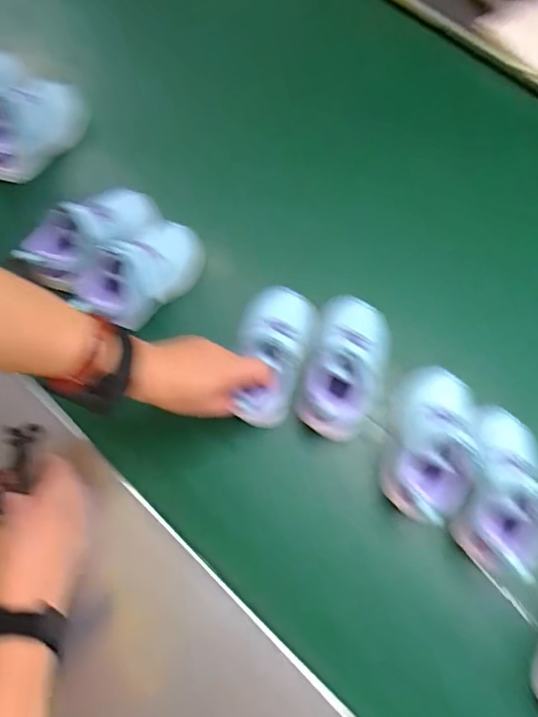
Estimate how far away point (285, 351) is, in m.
0.473
